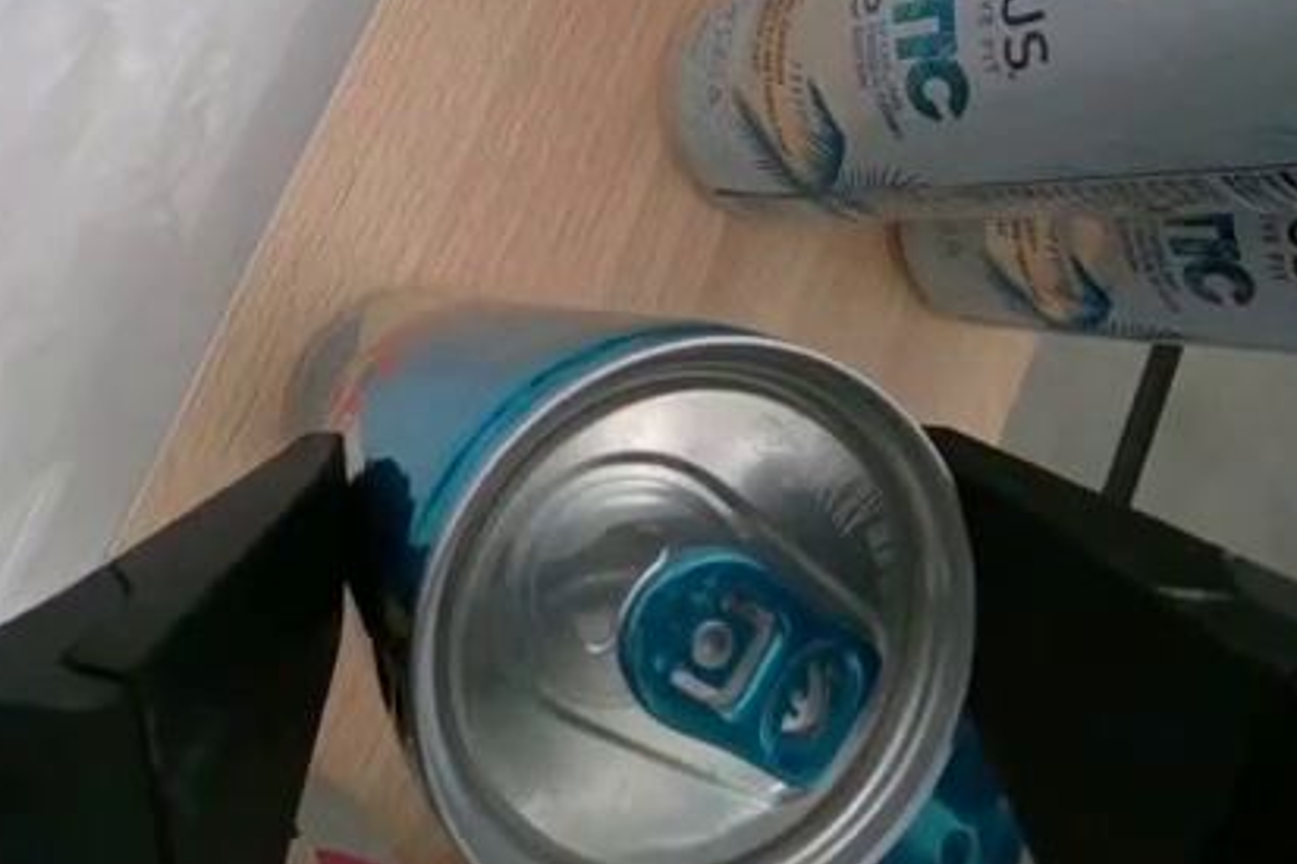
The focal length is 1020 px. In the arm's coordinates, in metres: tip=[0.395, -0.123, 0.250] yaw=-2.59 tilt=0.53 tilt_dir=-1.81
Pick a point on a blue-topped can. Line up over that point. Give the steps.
Blue-topped can: pixel (673, 623)
Spot straight below the gripper: (620, 492)
Gap right in the picture ~ -0.007 m (as if seen from straight overhead; perspective puts the point's pixel right of the landing spot)
Gap up in the picture ~ -0.007 m
Picture right, in the arm's axes = (cos(yaw), sin(yaw)) = (cos(-2.59), sin(-2.59)) = (-0.852, -0.524)
Picture up, in the arm's axes = (-sin(yaw), cos(yaw)) = (0.524, -0.852)
Move = gap right * picture right + gap up * picture up = -0.007 * (-0.852, -0.524) + (-0.007) * (0.524, -0.852) = (0.002, 0.010) m
Target = tip + move = (0.395, -0.123) + (0.002, 0.010) = (0.397, -0.113) m
Distance to move = sqrt(0.002**2 + 0.010**2) = 0.010 m
Lined up already (within 0.02 m)? 0.010 < 0.02, so yes
